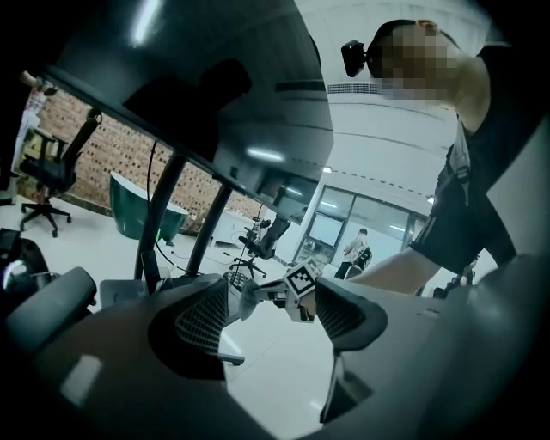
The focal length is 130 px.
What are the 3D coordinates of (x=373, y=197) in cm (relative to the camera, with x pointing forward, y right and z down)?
(311.9, 272.9, -58.5)

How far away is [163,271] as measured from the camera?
0.274m

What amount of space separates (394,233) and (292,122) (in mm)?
3971

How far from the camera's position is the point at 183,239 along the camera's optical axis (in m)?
2.108

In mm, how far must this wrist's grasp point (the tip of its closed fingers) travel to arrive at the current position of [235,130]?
327

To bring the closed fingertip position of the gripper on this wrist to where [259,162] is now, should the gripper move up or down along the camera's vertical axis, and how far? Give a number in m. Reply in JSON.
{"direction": "up", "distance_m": 0.223}

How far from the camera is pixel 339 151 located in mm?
2462

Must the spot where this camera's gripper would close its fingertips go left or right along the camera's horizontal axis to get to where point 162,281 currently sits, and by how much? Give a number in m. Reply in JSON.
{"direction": "left", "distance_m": 0.306}

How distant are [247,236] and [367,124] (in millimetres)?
2431

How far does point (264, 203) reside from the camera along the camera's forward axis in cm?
48.0

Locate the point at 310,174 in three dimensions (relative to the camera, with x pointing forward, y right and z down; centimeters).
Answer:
(73.9, 20.8, -26.3)

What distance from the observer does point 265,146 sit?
37.2 cm

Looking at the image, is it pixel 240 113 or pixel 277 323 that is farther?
pixel 277 323

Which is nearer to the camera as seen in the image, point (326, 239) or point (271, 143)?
point (271, 143)

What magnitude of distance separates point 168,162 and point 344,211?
3952 millimetres

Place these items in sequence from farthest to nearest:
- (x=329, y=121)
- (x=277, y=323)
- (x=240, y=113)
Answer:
1. (x=277, y=323)
2. (x=329, y=121)
3. (x=240, y=113)

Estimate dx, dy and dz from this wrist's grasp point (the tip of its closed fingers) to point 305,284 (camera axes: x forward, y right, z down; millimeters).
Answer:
(165, 60, 100)

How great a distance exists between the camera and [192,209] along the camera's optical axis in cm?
236.0

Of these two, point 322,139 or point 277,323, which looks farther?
point 277,323

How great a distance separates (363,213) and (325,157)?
3.223 m

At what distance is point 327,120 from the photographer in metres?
0.671

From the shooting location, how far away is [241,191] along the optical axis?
0.369 metres

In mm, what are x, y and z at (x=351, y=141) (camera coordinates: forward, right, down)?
(1955, 1357, -1387)

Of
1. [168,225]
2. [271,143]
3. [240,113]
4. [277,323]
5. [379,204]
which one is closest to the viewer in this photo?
[240,113]

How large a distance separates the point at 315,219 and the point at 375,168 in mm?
2117

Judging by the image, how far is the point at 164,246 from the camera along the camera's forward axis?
153.4 centimetres

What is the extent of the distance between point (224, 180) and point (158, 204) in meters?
0.209
